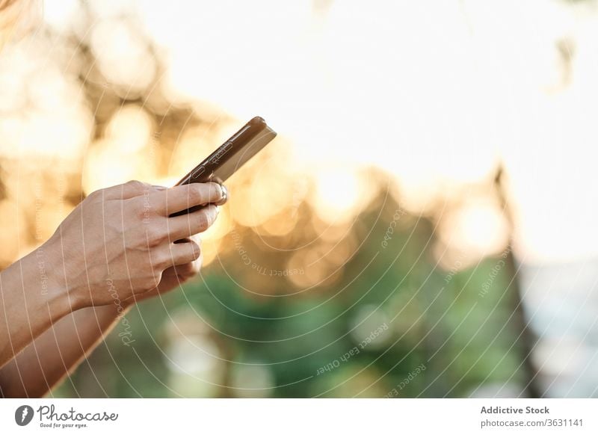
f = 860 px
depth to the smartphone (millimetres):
818
